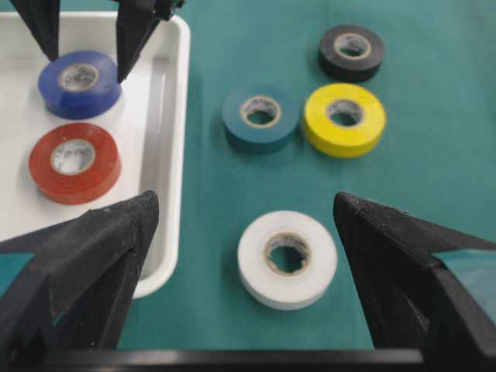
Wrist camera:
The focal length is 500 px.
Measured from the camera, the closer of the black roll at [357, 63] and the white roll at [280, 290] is the white roll.
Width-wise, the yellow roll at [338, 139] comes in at 7 centimetres.
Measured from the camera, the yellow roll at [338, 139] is 45 centimetres away.
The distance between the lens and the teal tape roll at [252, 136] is 45 centimetres.
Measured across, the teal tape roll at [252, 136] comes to 7 centimetres.
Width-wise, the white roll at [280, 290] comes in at 8 centimetres.
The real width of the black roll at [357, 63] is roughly 6 centimetres.
